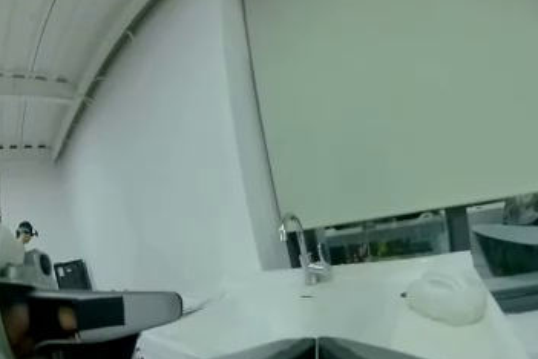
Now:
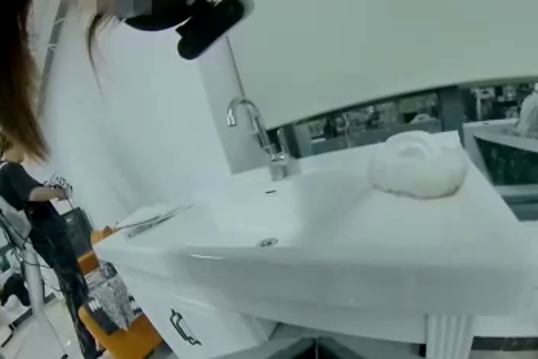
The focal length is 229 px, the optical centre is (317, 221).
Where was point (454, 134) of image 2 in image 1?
[467, 254]
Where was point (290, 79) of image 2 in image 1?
[321, 190]
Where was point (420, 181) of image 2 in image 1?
[452, 311]
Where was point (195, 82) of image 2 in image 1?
[236, 183]
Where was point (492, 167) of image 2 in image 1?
[491, 257]
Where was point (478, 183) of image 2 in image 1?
[497, 312]
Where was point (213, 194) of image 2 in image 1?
[243, 289]
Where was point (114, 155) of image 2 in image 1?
[134, 227]
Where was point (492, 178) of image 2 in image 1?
[493, 271]
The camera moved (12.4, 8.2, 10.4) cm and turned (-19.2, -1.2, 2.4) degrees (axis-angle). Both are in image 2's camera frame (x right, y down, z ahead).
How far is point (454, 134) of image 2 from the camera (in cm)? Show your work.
Match in image 1: (467, 254)
Lens distortion: too large to triangulate
Depth by eye ≈ 48.5 cm
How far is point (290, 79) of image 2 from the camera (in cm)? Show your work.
Match in image 1: (321, 190)
Lens distortion: too large to triangulate
Depth by eye ≈ 76.6 cm
